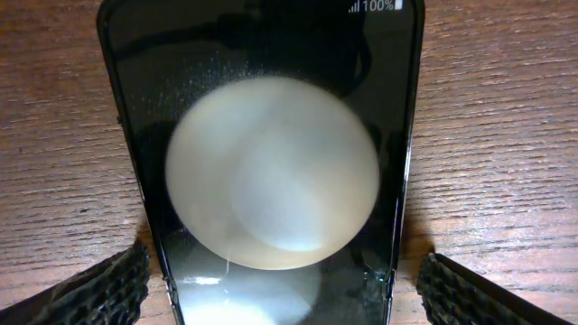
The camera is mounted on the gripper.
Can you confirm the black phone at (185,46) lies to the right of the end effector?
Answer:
No
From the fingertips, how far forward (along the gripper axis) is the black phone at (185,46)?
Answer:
6 millimetres
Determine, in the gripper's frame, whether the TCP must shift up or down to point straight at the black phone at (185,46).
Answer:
Up
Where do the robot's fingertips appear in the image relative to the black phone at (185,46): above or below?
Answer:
Below
